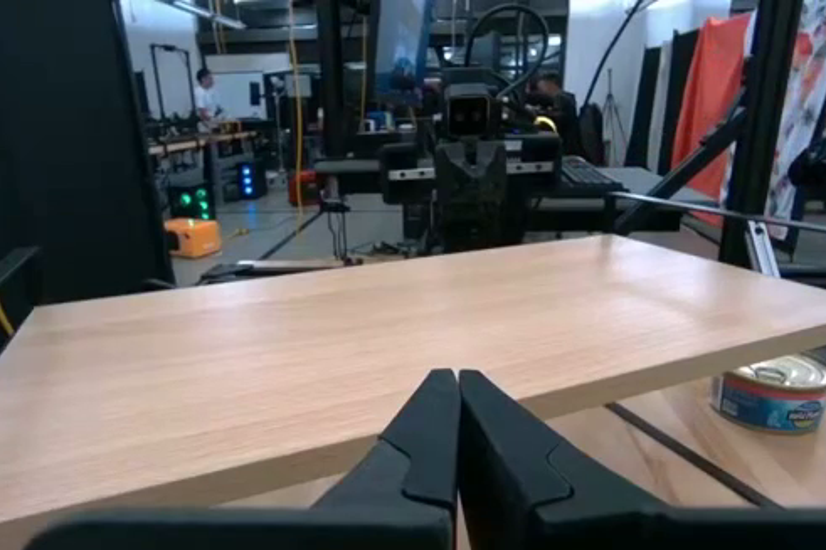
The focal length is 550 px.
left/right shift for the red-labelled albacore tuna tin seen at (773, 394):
Right by 0.281 metres.
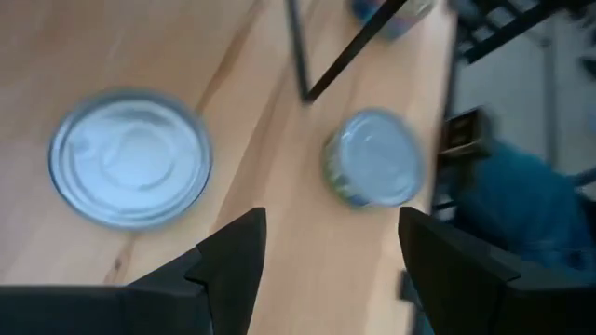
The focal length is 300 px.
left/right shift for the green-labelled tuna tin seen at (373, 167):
Right by 0.051 metres.
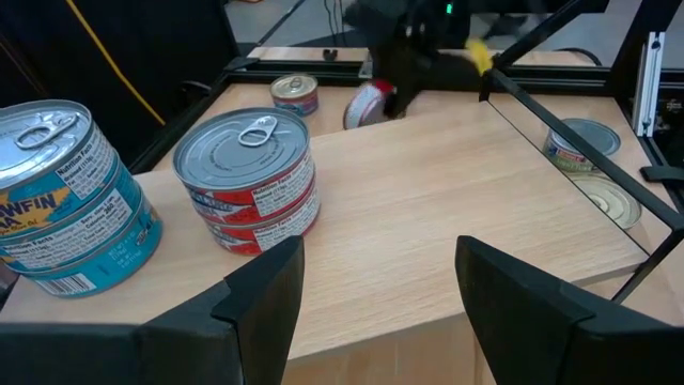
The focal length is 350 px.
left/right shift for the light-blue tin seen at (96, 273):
Left by 0.167 metres.
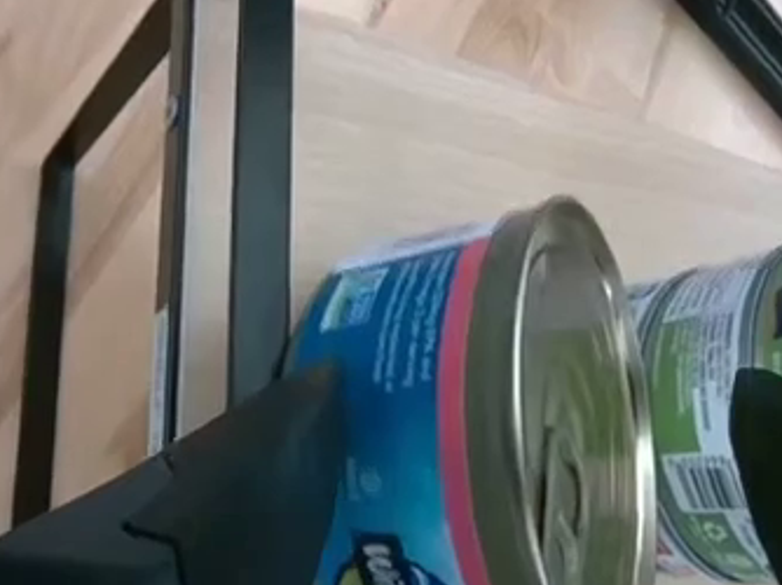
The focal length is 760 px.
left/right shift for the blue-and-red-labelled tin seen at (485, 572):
Left by 0.009 metres.
